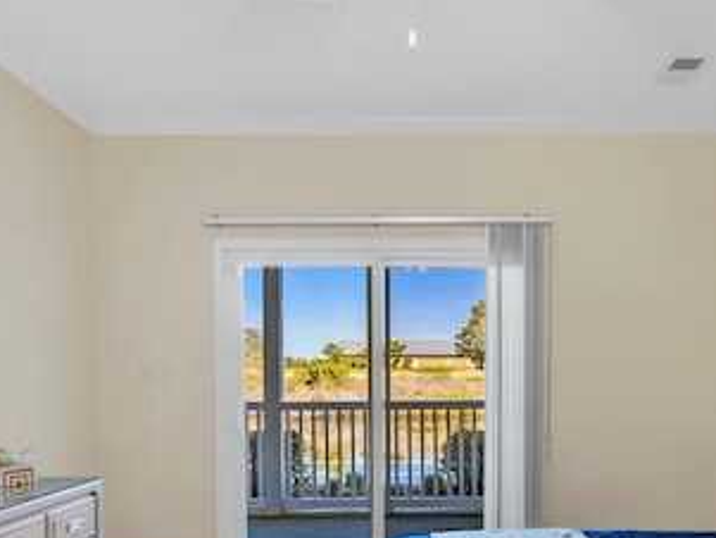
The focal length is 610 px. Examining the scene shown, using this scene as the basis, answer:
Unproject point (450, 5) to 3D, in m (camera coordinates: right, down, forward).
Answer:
(0.37, -0.99, 2.50)

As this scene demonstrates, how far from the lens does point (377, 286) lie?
3639mm

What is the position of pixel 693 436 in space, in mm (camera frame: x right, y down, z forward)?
(1922, 960, 3254)

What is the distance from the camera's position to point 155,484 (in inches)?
139

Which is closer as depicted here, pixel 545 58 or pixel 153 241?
pixel 545 58

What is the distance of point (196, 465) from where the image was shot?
353cm

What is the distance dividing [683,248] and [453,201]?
4.40 feet

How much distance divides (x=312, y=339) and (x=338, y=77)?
1.50 meters

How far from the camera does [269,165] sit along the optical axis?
3.68 m

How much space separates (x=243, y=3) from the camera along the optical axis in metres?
2.56

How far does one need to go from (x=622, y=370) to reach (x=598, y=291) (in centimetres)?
47

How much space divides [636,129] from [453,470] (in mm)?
2417

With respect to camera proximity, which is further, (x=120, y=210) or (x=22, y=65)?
(x=120, y=210)

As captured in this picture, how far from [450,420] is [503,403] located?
26.3 inches

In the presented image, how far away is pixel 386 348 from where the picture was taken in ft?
12.0

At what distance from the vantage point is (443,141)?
3.60 m

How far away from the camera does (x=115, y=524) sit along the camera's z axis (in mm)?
3521

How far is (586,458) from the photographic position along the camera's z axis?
3.31 meters

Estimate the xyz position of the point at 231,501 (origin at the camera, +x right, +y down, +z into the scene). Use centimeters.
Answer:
(-72, 137, 352)

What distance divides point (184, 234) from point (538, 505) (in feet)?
8.31

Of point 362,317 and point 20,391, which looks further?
point 362,317
